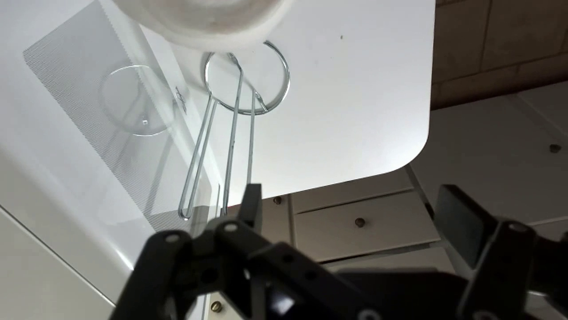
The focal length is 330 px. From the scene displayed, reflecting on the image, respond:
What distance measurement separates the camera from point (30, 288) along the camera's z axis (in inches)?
10.17

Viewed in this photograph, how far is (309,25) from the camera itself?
1.446 feet

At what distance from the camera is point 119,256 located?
0.252m

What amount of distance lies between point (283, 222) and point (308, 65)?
25.70 inches

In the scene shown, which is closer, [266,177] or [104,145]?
[104,145]

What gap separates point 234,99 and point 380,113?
0.238 metres

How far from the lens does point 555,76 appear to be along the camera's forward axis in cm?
129.0

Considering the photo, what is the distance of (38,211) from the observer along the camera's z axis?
8.13 inches

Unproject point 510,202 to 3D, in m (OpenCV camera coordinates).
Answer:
(0.633, 0.118, 0.919)

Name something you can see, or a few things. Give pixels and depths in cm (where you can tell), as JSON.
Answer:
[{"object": "counter", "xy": [355, 98], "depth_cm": 51.5}, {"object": "silver kitchen paper stand", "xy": [234, 133]}]

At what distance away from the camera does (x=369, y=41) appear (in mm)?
458

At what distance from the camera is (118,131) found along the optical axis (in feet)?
1.048

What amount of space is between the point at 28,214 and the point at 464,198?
0.250 m

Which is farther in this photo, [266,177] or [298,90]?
[266,177]

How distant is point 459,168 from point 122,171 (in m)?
1.024

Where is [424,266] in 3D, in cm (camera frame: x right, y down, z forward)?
(35.5, 27.3, 84.0)

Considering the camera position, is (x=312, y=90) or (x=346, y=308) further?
(x=312, y=90)

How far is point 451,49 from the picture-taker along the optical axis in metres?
1.199
